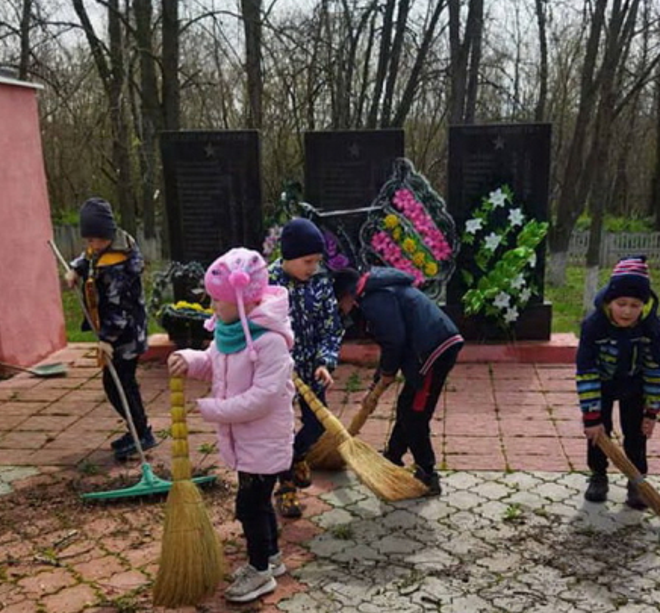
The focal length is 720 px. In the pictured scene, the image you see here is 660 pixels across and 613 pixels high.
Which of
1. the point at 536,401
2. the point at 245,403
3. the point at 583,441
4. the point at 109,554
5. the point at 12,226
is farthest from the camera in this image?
the point at 12,226

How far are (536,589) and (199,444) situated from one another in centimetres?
246

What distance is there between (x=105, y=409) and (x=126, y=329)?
1.42m

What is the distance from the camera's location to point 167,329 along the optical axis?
684 centimetres

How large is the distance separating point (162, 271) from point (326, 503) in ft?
12.8

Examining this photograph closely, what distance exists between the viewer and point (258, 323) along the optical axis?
2.68 metres

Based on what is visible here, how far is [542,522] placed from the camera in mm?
3483

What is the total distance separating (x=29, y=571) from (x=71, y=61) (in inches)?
639

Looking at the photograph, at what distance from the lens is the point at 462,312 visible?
6.75 metres

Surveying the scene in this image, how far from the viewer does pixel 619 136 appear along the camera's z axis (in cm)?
2644

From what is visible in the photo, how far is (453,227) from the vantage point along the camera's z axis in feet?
21.8

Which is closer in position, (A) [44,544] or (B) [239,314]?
(B) [239,314]

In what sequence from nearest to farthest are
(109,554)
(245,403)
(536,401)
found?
(245,403), (109,554), (536,401)

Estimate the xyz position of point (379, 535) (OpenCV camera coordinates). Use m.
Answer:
(0.24, 1.09, 3.44)

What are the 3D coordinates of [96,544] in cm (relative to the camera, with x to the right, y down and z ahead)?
(-110, 112, 345)

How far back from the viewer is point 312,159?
22.2 ft

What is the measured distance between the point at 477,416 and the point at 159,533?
2.45 meters

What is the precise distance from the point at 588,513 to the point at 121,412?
281 cm

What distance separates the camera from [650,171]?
103ft

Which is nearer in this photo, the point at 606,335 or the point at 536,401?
the point at 606,335

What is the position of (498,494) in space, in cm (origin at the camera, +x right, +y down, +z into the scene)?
(90, 100, 384)

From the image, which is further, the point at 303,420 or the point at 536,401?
the point at 536,401

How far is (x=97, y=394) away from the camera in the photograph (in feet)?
19.3
